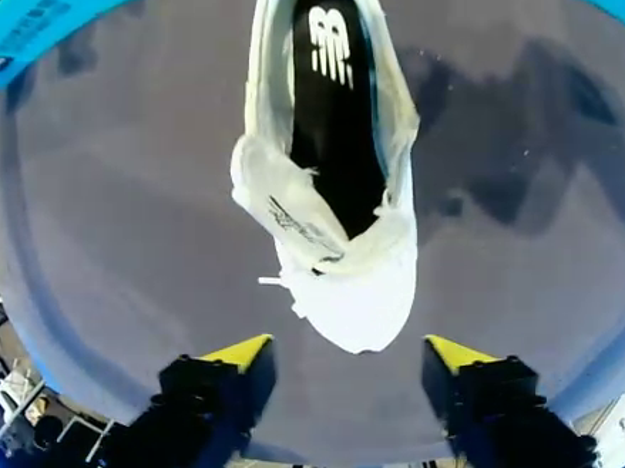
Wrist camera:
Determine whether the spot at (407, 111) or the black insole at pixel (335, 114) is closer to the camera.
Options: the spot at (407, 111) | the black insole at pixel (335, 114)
the spot at (407, 111)

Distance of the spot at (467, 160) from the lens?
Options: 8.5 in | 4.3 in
8.5 in

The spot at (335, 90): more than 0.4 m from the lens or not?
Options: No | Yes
No

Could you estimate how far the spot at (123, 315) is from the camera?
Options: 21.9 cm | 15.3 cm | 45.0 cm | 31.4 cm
31.4 cm

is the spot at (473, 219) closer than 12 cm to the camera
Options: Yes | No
No

